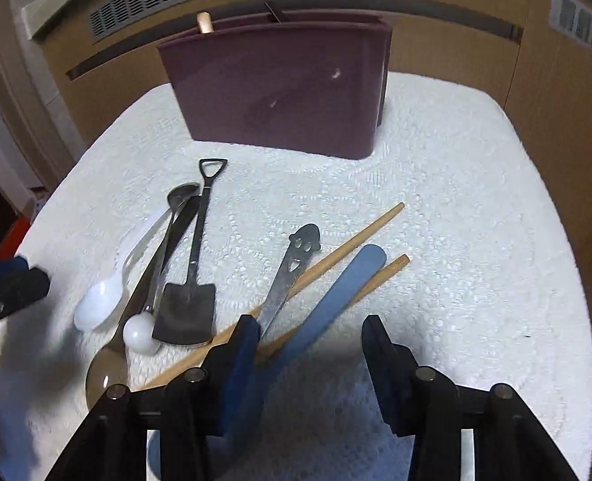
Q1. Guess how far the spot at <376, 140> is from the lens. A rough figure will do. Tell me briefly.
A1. Maybe 22 centimeters.

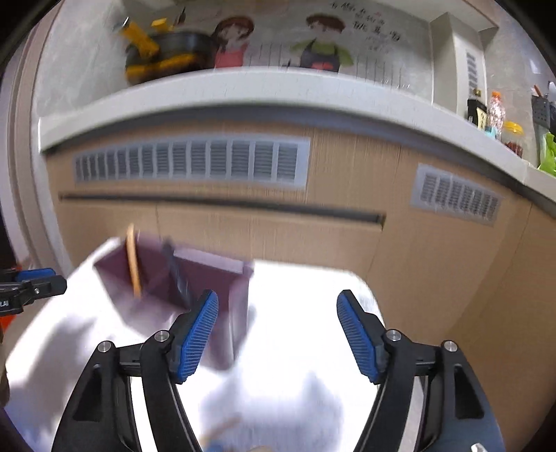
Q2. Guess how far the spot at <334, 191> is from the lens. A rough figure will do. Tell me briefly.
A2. Maybe 34 centimeters.

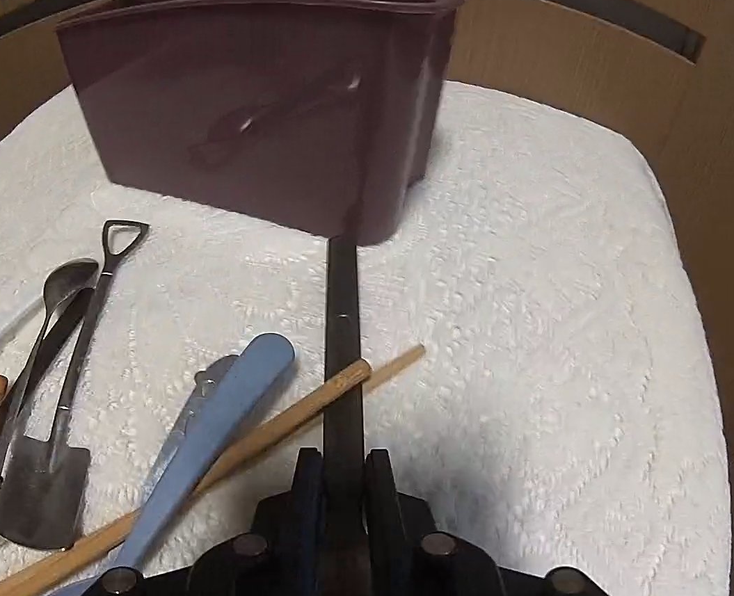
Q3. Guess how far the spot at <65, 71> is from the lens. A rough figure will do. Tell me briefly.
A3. Maybe 38 centimeters.

